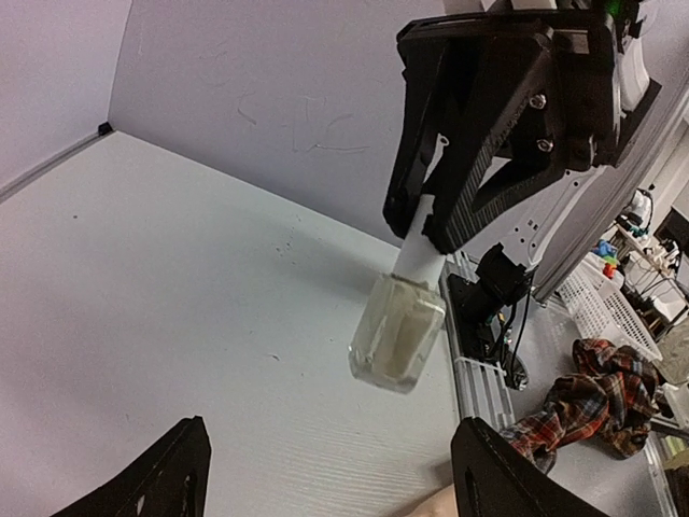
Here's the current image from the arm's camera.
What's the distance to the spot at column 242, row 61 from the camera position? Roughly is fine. 58 cm from the camera.
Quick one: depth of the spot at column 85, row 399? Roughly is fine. I'd say 26 cm.
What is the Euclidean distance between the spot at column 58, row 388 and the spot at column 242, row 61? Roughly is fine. About 57 cm, straight-line.
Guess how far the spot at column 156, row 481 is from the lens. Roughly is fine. I'd say 6 cm.
